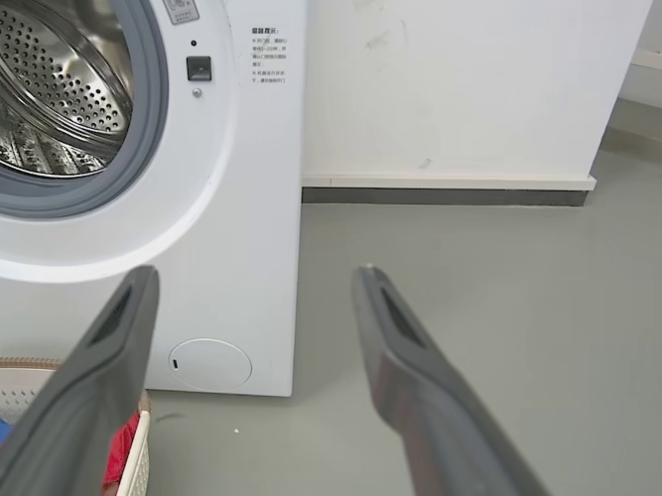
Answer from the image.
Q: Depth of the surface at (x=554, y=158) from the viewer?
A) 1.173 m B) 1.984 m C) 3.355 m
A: A
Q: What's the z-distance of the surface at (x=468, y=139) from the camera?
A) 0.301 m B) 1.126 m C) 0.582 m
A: B
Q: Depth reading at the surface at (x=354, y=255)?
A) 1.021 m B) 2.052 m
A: A
